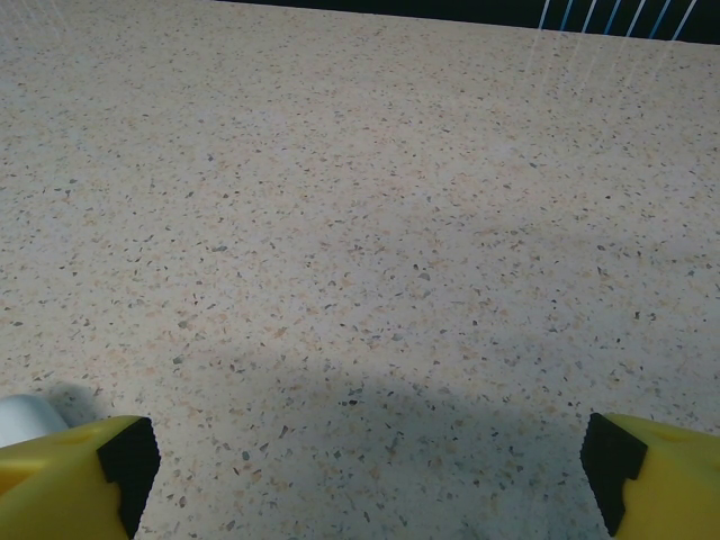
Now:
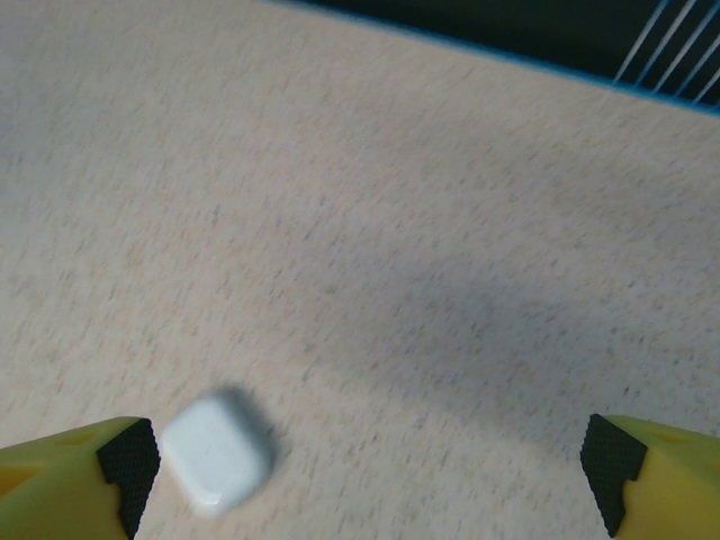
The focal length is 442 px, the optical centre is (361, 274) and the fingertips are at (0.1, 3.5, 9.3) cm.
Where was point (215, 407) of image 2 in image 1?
[12, 410]
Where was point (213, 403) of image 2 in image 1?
[11, 406]
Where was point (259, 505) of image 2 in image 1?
out of view
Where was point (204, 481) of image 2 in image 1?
out of view
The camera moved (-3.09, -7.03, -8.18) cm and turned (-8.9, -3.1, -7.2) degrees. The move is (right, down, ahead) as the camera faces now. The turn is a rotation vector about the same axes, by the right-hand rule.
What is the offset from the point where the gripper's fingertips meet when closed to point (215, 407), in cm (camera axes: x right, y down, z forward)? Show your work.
In image 1: (12, 410)
Lens distortion: small
Without the rotation = (12, 410) rotated by (8.9, 3.1, 7.2) degrees = (49, 294)
Disparity in x = 49 - 215 = -166 px
Pixels from centre = 49 - 361 = -312 px
Depth = (focal length * move right - pixels from centre * move ahead) / disparity = (442 * (-3.09) - (-312) * (-8.18)) / (-166) = (-1365.78 - 2552.16) / (-166) = -3917.94 / (-166) = 23.6 cm
Right of the camera = (x - centre x) * depth / focal length = (215 - 361) * 23.6 / 442 = -7.8 cm
Down from the camera = (y - centre y) * depth / focal length = (407 - 274) * 23.6 / 442 = 7.1 cm
Offset = (right, down, depth) - fingertips = (-7.8, 7.1, 23.6) - (0.1, 3.5, 9.3) = (-7.9, 3.6, 14.3) cm
Between the fingers? no
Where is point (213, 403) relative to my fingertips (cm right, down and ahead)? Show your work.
In image 1: (11, 406)
Lens distortion: small
Without the rotation = (11, 406) rotated by (8.9, 3.1, 7.2) degrees = (48, 290)
Disparity in x = 48 - 213 = -165 px
Pixels from centre = 48 - 361 = -313 px
Depth = (focal length * move right - pixels from centre * move ahead) / disparity = (442 * (-3.09) - (-313) * (-8.18)) / (-165) = (-1365.78 - 2560.34) / (-165) = -3926.12 / (-165) = 23.8 cm
Right of the camera = (x - centre x) * depth / focal length = (213 - 361) * 23.8 / 442 = -8.0 cm
Down from the camera = (y - centre y) * depth / focal length = (403 - 274) * 23.8 / 442 = 6.9 cm
Offset = (right, down, depth) - fingertips = (-8.0, 6.9, 23.8) - (0.1, 3.5, 9.3) = (-8.1, 3.4, 14.5) cm
Between the fingers? no
